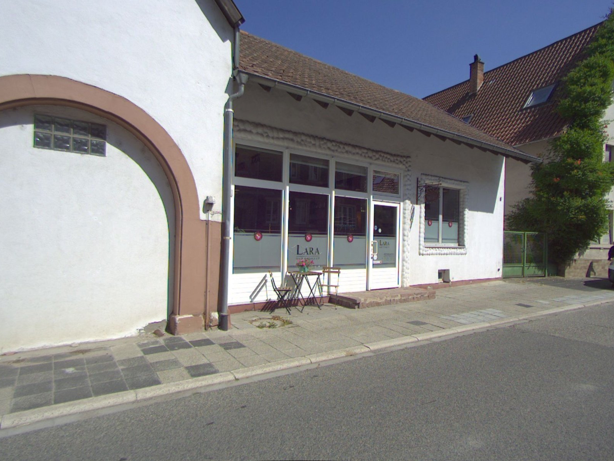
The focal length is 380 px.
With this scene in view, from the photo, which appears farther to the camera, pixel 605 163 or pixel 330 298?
pixel 605 163

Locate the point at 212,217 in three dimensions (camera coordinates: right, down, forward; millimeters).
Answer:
(-1459, -189, 5781)

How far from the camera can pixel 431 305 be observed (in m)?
8.07

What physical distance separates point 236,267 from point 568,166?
44.7 ft

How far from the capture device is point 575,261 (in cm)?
1524

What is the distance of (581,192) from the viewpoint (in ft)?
47.1

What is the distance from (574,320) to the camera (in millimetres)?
7163

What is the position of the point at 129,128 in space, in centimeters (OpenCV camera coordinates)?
(-249, -137, 527)

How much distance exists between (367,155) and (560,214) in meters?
9.34

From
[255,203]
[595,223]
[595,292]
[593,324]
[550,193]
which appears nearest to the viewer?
[593,324]

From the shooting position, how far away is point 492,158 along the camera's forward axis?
12885 mm

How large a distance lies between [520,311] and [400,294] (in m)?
2.44

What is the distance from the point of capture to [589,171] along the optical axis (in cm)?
1382

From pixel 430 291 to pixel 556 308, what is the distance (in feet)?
8.64

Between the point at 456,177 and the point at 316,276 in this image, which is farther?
the point at 456,177

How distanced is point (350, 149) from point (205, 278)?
4723 millimetres

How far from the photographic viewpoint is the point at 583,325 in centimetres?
675

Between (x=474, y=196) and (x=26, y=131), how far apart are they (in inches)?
458

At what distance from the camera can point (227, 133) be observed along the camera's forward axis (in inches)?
231

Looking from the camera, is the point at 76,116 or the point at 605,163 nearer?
the point at 76,116

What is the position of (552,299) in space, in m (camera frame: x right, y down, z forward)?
(5.94, 1.61, 9.22)

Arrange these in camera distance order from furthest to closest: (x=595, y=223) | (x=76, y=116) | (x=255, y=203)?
1. (x=255, y=203)
2. (x=595, y=223)
3. (x=76, y=116)

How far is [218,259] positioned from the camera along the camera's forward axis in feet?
19.2
